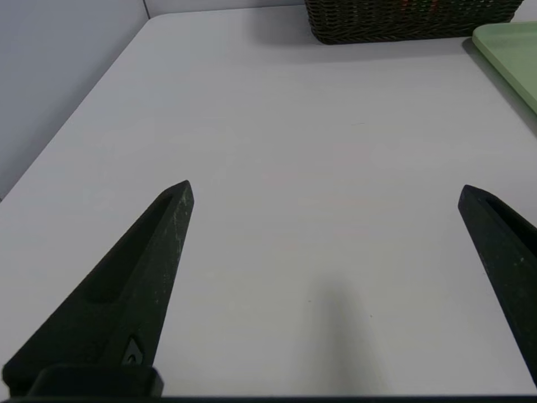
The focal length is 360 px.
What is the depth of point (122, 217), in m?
0.245
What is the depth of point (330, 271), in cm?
20.5
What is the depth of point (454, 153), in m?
0.272
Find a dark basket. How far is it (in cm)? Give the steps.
Pixel: (348, 21)
Edge pixels: (310, 22), (505, 22)
Apparent size = 505 - 310 = 195 px
Actual size ≈ 23.3 cm
Depth = focal length × actual size / apparent size = 360 × 23.3 / 195 = 43.0 cm
